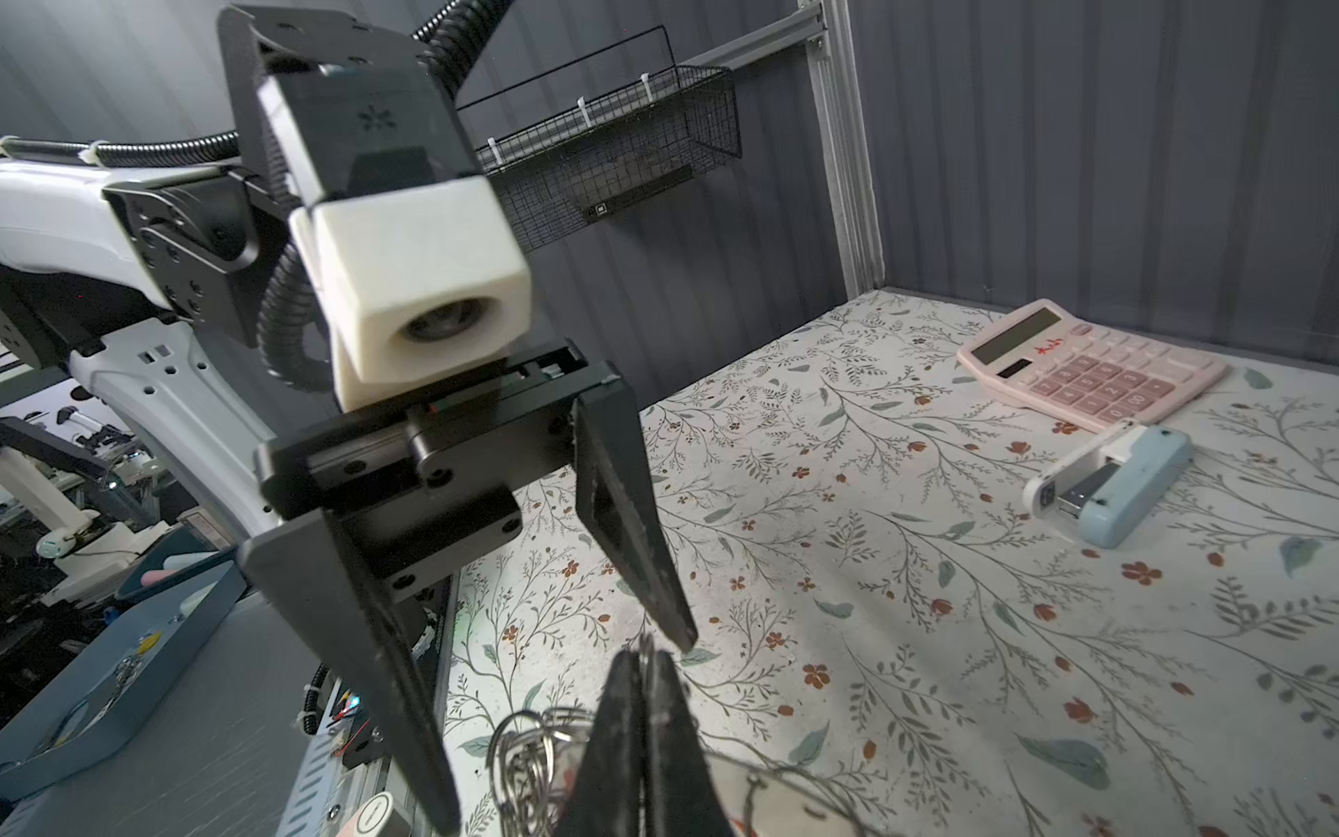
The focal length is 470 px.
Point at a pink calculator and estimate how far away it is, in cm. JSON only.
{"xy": [1067, 367], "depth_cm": 41.1}
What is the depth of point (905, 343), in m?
0.592
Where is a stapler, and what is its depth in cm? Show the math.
Position in the image: (1099, 489)
Edge pixels: (1058, 529), (1153, 425)
Size in pixels = √((1153 − 1058)² + (529 − 425)²) = 141 px
Actual size ≈ 9.4 cm
Distance = focal length × actual size / size in pixels = 470 × 9.4 / 141 = 31.3 cm
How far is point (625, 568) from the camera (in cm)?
17.0
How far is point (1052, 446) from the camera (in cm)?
37.9
